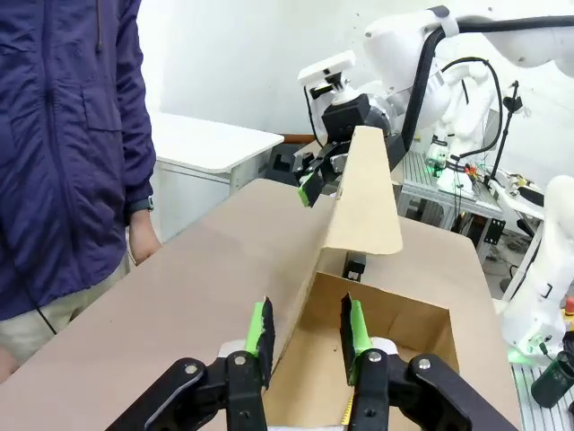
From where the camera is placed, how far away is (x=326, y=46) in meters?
2.72

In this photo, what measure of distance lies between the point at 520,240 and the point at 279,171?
2.70 meters

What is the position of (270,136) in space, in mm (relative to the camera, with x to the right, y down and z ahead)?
(-68, -341, 1298)

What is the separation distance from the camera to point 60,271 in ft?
1.19

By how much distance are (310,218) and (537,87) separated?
120.50 inches

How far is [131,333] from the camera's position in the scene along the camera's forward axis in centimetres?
35.5

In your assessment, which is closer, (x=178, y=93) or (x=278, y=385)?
(x=278, y=385)

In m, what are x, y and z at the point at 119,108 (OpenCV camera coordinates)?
(-0.273, -0.183, 0.462)

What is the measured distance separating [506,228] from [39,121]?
12.335 ft

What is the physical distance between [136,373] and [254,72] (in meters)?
2.79

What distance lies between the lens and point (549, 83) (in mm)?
2179

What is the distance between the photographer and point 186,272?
481 mm

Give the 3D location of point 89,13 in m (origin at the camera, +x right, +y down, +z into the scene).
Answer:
(-0.250, -0.261, 0.297)

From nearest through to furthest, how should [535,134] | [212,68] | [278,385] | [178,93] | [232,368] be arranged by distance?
1. [232,368]
2. [278,385]
3. [178,93]
4. [212,68]
5. [535,134]

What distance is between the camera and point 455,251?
2.223 ft

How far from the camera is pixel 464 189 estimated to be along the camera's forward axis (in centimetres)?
155.1

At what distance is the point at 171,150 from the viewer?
992 mm

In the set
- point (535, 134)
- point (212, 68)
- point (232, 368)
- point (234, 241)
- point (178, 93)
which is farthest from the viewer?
point (535, 134)

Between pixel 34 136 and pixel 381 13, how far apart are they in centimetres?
302.8

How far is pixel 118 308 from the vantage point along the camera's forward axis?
0.39 meters

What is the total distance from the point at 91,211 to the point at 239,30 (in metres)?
2.36

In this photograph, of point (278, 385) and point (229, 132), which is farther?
point (229, 132)

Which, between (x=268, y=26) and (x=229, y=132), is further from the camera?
(x=268, y=26)
